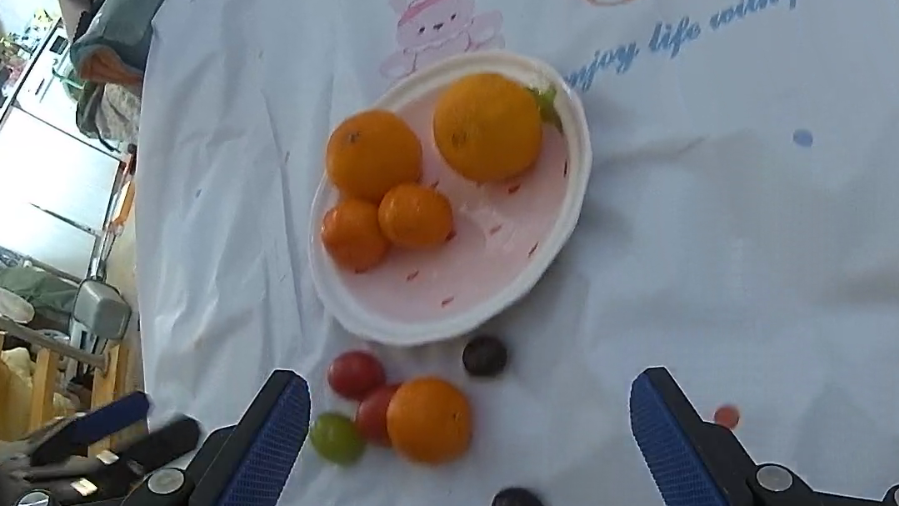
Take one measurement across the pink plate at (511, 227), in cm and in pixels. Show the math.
Real size ≈ 19.4 cm
Opposite edges: (356, 335), (547, 65)
Apparent size = √((547 − 356)² + (335 − 65)²) = 331 px
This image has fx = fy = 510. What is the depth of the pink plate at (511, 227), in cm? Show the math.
Depth = focal length × real size ÷ apparent size = 510 × 19.4 ÷ 331 = 29.9 cm
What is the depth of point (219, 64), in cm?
50.6
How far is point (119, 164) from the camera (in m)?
2.331
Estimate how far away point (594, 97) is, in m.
0.284
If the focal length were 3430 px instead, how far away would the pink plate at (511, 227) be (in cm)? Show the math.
Depth = focal length × real size ÷ apparent size = 3430 × 19.4 ÷ 331 = 201.0 cm
